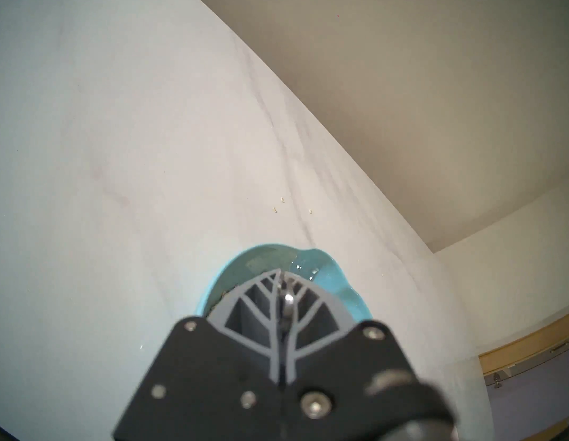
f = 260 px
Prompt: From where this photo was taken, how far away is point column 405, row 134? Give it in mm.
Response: That's 954 millimeters.

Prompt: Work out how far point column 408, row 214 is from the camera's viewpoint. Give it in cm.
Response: About 123.1 centimeters.

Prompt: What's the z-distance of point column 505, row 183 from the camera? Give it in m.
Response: The camera is 1.055 meters from point column 505, row 183.

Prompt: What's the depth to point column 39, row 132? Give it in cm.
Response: I'd say 16.4 centimeters.

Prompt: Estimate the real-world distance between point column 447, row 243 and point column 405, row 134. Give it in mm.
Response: 749 millimeters

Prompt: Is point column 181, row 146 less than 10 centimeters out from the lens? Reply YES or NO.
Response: NO

